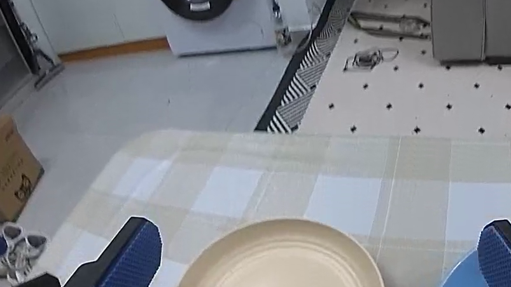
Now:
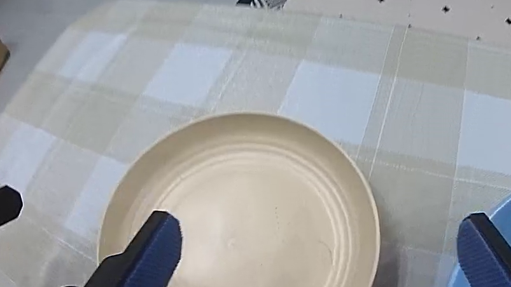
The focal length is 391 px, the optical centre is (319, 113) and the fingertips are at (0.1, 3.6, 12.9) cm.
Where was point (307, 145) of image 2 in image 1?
[327, 239]
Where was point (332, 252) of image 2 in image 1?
out of view
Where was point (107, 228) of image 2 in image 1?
out of view
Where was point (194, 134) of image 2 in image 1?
[238, 238]
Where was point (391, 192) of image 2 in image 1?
[394, 267]
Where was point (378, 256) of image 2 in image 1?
out of view
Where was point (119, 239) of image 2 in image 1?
out of view
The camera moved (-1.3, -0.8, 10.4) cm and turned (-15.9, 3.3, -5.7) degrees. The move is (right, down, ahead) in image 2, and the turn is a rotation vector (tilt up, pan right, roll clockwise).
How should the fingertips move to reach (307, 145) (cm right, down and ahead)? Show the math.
Match in image 1: (327, 239)
Lens distortion: too large to triangulate
Depth by eye ≈ 33.0 cm
Right of the camera = (x - centre x) × depth / focal length = (307 - 319) × 33.0 / 391 = -1.0 cm
Down from the camera = (y - centre y) × depth / focal length = (145 - 113) × 33.0 / 391 = 2.7 cm
Offset = (right, down, depth) - fingertips = (-1.0, 2.7, 33.0) - (0.1, 3.6, 12.9) = (-1.1, -0.9, 20.1) cm
Is that point where the fingertips would close? no
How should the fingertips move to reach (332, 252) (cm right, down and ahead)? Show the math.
Match in image 1: out of view, so can't triangulate
Depth by eye ≈ 27.9 cm
Right of the camera ≈ 1.0 cm
Down from the camera ≈ 10.4 cm
Offset = (right, down, depth) - fingertips = (1.0, 10.4, 27.9) - (0.1, 3.6, 12.9) = (0.9, 6.8, 15.0) cm
Is that point where the fingertips would close? no
